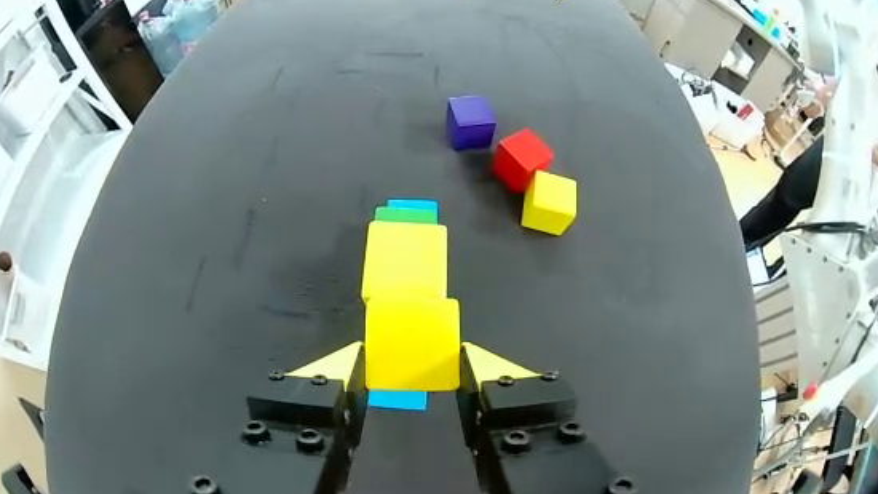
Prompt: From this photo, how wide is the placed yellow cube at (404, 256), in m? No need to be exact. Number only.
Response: 0.03

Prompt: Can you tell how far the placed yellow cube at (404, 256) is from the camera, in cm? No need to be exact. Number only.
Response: 12

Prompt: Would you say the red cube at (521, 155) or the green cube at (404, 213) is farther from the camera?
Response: red cube

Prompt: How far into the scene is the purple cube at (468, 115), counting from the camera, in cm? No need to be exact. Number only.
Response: 24

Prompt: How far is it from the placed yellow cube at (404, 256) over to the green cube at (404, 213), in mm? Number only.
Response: 47

